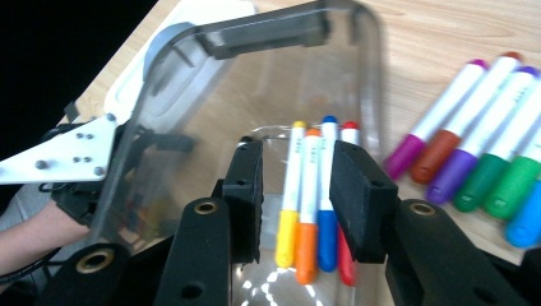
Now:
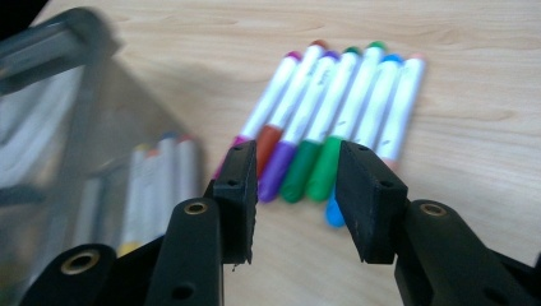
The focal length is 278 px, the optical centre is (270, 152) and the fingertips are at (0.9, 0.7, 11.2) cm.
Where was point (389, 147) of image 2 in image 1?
out of view
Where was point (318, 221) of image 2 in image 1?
[488, 235]
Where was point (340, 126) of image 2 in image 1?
[536, 149]
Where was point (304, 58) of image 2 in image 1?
[492, 68]
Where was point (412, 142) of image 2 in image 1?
out of view
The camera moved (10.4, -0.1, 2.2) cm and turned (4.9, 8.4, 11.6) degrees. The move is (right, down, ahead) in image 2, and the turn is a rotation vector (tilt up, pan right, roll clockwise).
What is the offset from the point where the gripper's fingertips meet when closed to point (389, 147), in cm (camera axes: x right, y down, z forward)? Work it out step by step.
Match in image 1: out of view, so can't triangulate
Depth by eye ≈ 18.0 cm
Right of the camera = (x - centre x) · depth / focal length = (389 - 270) · 18.0 / 278 = 7.7 cm
Down from the camera = (y - centre y) · depth / focal length = (147 - 152) · 18.0 / 278 = -0.3 cm
Offset = (right, down, depth) - fingertips = (7.7, -0.3, 18.0) - (0.9, 0.7, 11.2) = (6.8, -1.0, 6.8) cm
Would closing now pinch that exact spot? no
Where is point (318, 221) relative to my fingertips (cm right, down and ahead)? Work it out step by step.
Match in image 1: (488, 235)
Lens distortion: small
Corrected for the turn = (488, 235) rotated by (-4.9, -8.4, -11.6) degrees = (446, 213)
Shift in x = 446 - 318 = 128 px
Pixels from centre = 446 - 270 = 176 px
Depth = (focal length · move right - pixels from centre · move ahead) / shift = (278 · 10.4 - 176 · 2.2) / 128 = (2891.2 - 387.2) / 128 = 2504 / 128 = 19.6 cm
Right of the camera = (x - centre x) · depth / focal length = (318 - 270) · 19.6 / 278 = 3.4 cm
Down from the camera = (y - centre y) · depth / focal length = (221 - 152) · 19.6 / 278 = 4.9 cm
Offset = (right, down, depth) - fingertips = (3.4, 4.9, 19.6) - (0.9, 0.7, 11.2) = (2.5, 4.2, 8.4) cm
Would closing now pinch that exact spot? no
